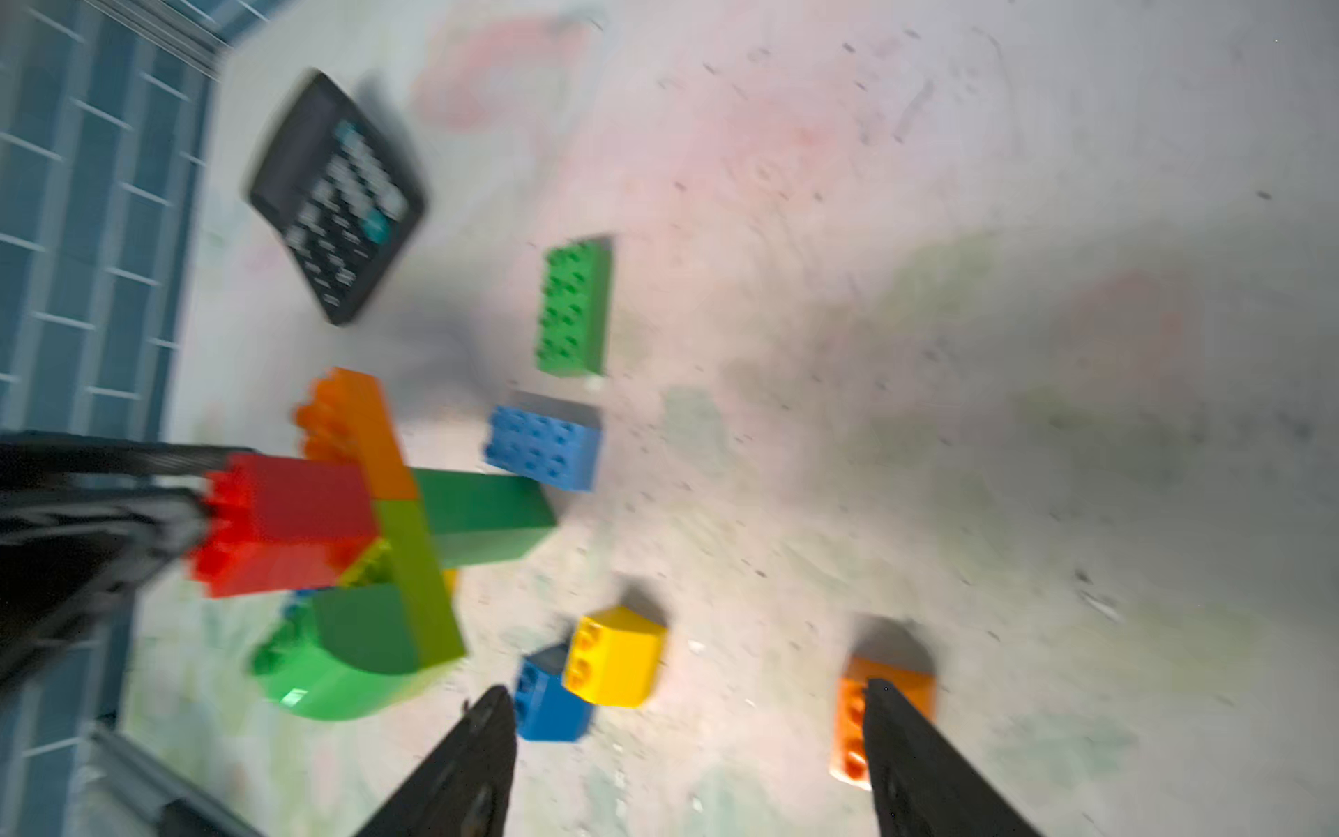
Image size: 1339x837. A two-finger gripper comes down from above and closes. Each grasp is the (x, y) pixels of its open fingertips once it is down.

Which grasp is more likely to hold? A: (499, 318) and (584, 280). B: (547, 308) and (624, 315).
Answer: B

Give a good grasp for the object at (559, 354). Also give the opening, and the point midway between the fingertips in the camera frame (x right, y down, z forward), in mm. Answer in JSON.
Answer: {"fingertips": [[534, 340], [635, 339]], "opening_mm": 75, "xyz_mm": [-55, -50, 273]}

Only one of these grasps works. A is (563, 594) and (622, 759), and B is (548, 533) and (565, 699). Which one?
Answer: A

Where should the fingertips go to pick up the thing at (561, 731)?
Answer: [[575, 763], [626, 578]]

